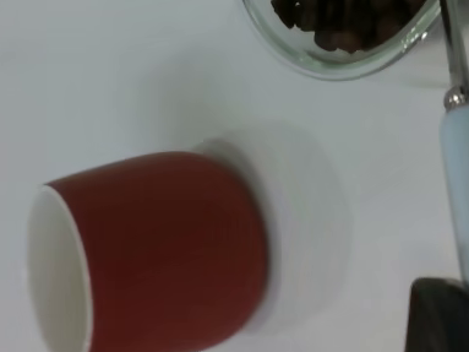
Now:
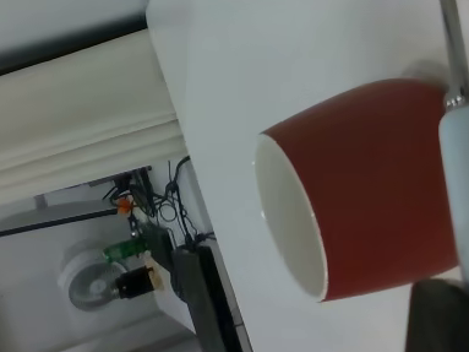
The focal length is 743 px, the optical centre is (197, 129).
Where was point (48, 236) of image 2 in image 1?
out of view
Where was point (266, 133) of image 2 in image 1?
[49, 184]
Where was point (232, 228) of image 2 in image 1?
out of view
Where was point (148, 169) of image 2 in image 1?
out of view
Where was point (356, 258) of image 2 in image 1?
[125, 326]
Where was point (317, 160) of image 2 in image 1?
[103, 218]
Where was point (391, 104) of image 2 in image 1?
[181, 175]
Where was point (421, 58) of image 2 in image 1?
[213, 137]
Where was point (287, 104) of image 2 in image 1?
[63, 166]
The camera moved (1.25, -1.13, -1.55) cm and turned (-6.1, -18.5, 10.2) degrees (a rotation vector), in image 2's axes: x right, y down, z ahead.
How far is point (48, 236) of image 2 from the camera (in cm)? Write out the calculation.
In image 1: out of view, so can't triangulate
Depth ≈ 290.0 cm
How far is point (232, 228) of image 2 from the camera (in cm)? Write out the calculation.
In image 1: out of view, so can't triangulate
Depth ≈ 84.5 cm
